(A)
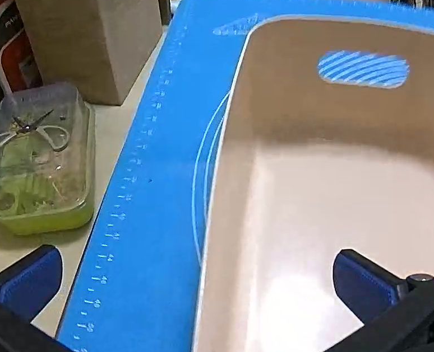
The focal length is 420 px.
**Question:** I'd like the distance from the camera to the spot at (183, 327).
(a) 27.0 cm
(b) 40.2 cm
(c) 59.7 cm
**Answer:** (a) 27.0 cm

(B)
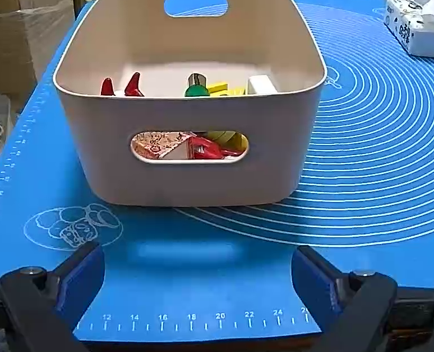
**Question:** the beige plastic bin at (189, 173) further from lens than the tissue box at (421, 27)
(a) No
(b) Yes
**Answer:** (a) No

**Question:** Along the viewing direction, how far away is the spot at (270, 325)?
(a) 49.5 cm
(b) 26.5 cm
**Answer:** (b) 26.5 cm

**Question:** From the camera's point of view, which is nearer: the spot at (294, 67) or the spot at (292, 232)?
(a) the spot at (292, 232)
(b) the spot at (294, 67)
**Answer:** (a) the spot at (292, 232)

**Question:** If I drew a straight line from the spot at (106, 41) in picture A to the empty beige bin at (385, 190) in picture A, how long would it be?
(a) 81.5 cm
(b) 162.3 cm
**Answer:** (a) 81.5 cm

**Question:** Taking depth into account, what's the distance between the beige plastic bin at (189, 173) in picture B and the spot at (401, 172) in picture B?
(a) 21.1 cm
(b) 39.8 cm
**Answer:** (a) 21.1 cm

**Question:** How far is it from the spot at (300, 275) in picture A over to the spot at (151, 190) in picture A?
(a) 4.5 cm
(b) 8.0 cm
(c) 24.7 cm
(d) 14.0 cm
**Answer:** (d) 14.0 cm

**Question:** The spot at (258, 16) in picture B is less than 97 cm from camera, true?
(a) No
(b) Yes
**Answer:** (b) Yes

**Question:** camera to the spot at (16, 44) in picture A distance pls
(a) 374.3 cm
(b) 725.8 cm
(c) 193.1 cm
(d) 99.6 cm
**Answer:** (d) 99.6 cm

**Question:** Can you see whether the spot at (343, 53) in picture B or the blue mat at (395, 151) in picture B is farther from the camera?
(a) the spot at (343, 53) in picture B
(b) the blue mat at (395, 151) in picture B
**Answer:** (a) the spot at (343, 53) in picture B

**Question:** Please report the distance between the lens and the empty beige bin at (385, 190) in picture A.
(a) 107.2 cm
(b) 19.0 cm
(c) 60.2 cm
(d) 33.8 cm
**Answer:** (d) 33.8 cm

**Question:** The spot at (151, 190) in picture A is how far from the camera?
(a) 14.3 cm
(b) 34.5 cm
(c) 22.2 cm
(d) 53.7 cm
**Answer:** (b) 34.5 cm

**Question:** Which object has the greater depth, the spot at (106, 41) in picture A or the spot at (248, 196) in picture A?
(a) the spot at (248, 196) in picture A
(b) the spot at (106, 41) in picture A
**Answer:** (b) the spot at (106, 41) in picture A

